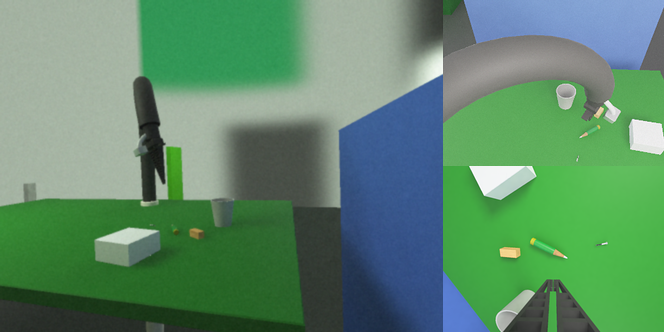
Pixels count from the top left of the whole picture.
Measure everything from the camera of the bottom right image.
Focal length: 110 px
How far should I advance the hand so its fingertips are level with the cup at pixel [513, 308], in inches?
Projected onto the approach axis, the distance from the fingertips to the cup at pixel [513, 308] comes to 4.1 in.
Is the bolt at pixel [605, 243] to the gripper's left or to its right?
To bring the tool in line with the bolt at pixel [605, 243], nudge it right.
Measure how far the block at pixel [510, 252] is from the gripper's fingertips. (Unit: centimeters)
The block at pixel [510, 252] sits 19.0 cm from the gripper's fingertips.
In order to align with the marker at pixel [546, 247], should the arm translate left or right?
Compared with the jaws, the marker at pixel [546, 247] is off to the left.
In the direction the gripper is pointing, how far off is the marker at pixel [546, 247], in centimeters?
The fingertips would come level with the marker at pixel [546, 247] after a forward move of 14.0 cm.
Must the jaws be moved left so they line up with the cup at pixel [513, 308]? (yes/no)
yes
